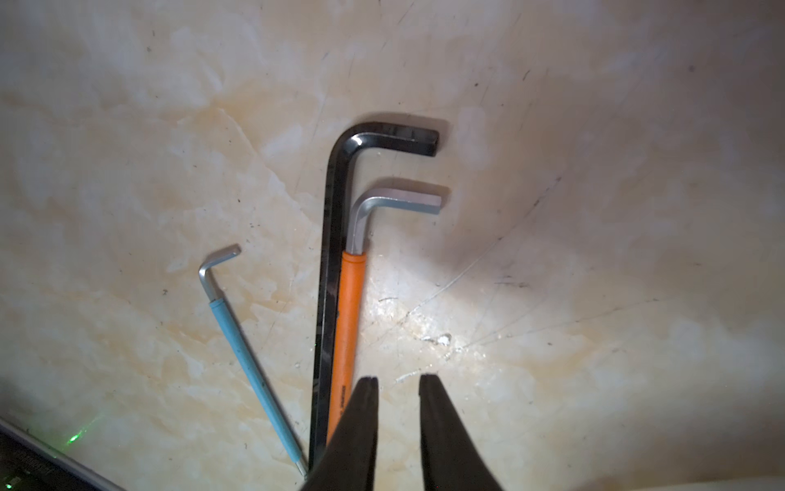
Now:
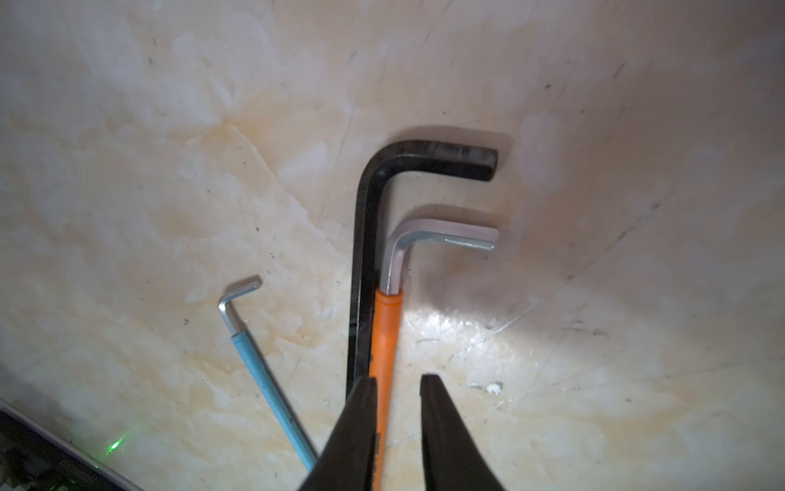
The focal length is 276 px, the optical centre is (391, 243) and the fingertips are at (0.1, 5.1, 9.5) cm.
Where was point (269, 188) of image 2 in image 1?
[251, 164]
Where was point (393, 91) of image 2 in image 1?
[358, 84]
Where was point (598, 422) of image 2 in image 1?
[528, 365]
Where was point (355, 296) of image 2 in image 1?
[324, 260]
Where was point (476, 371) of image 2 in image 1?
[429, 325]
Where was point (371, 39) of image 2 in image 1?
[341, 42]
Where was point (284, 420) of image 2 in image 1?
[257, 384]
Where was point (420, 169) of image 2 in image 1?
[380, 146]
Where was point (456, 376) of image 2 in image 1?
[412, 331]
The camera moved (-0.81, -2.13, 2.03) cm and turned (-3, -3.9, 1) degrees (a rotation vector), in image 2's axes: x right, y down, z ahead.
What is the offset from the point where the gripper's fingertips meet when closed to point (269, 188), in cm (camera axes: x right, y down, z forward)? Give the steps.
Match in image 1: (251, 164)
Lens distortion: small
With the camera's turn undone = (251, 164) rotated by (3, 3.9, -1) degrees = (270, 153)
Disparity in y = 153 - 188 = -35 px
Pixels from centre = 153 - 243 = -90 px
Depth = (focal length * move down - pixels from centre * move ahead) / disparity = (276 * (-2.13) - (-90) * 2.03) / (-35) = (-587.88 - (-182.7)) / (-35) = -405.18 / (-35) = 11.6 cm
Right of the camera ~ -5.2 cm
Down from the camera ~ -2.1 cm
Offset = (right, down, depth) - fingertips = (-5.2, -2.1, 11.6) - (0.1, 5.1, 9.5) = (-5.3, -7.2, 2.1) cm
Would the fingertips close on that exact spot? no
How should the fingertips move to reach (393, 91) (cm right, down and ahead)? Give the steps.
Match in image 1: (358, 84)
Lens distortion: small
With the camera's turn undone = (358, 84) rotated by (3, 3.9, -1) degrees = (373, 66)
Disparity in y = 66 - 91 = -25 px
Pixels from centre = 66 - 243 = -177 px
Depth = (focal length * move down - pixels from centre * move ahead) / disparity = (276 * (-2.13) - (-177) * 2.03) / (-25) = (-587.88 - (-359.31)) / (-25) = -228.57 / (-25) = 9.1 cm
Right of the camera ~ 0.0 cm
Down from the camera ~ -4.7 cm
Offset = (right, down, depth) - fingertips = (0.0, -4.7, 9.1) - (0.1, 5.1, 9.5) = (-0.1, -9.8, -0.4) cm
Would the fingertips close on that exact spot? no
